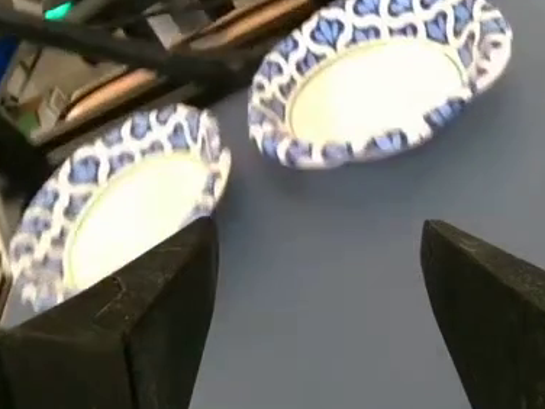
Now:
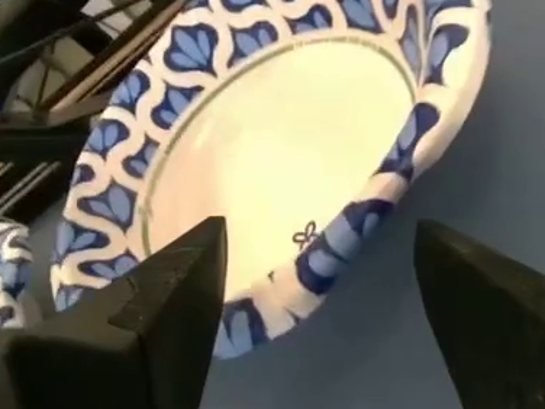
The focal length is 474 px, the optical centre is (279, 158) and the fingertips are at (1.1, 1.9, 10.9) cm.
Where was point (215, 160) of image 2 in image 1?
[326, 95]
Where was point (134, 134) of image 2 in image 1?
[285, 72]
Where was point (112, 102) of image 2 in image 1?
[274, 51]
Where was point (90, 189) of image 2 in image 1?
[265, 96]
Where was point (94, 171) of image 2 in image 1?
[265, 87]
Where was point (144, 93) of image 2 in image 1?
[294, 51]
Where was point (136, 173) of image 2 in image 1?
[284, 94]
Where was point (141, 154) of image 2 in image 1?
[288, 85]
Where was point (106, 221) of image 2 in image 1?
[275, 114]
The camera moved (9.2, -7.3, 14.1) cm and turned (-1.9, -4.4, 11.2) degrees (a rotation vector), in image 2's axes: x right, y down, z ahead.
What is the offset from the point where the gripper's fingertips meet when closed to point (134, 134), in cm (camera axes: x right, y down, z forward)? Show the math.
In image 1: (285, 72)
Lens distortion: small
With the camera's turn undone = (285, 72) rotated by (1.9, 4.4, -11.2) degrees = (303, 52)
Disparity in x = 303 − 134 = 169 px
Pixels from centre = 303 − 279 = 24 px
Depth = (focal length × move right − pixels from centre × move ahead) / disparity = (474 × 9.2 − 24 × 14.1) / 169 = (4360.8 − 338.4) / 169 = 4022.4 / 169 = 23.8 cm
Right of the camera = (x − centre x) × depth / focal length = (134 − 279) × 23.8 / 474 = -7.3 cm
Down from the camera = (y − centre y) × depth / focal length = (134 − 158) × 23.8 / 474 = -1.2 cm
Offset = (right, down, depth) − fingertips = (-7.3, -1.2, 23.8) − (1.1, 1.9, 10.9) = (-8.4, -3.1, 12.9) cm
Between the fingers? no
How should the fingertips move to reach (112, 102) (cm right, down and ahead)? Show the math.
In image 1: (274, 51)
Lens distortion: small
With the camera's turn undone = (274, 51) rotated by (1.9, 4.4, -11.2) degrees = (288, 34)
Disparity in x = 288 − 112 = 176 px
Pixels from centre = 288 − 279 = 9 px
Depth = (focal length × move right − pixels from centre × move ahead) / disparity = (474 × 9.2 − 9 × 14.1) / 176 = (4360.8 − 126.9) / 176 = 4233.9 / 176 = 24.1 cm
Right of the camera = (x − centre x) × depth / focal length = (112 − 279) × 24.1 / 474 = -8.5 cm
Down from the camera = (y − centre y) × depth / focal length = (102 − 158) × 24.1 / 474 = -2.8 cm
Offset = (right, down, depth) − fingertips = (-8.5, -2.8, 24.1) − (1.1, 1.9, 10.9) = (-9.6, -4.7, 13.2) cm
Between the fingers? no
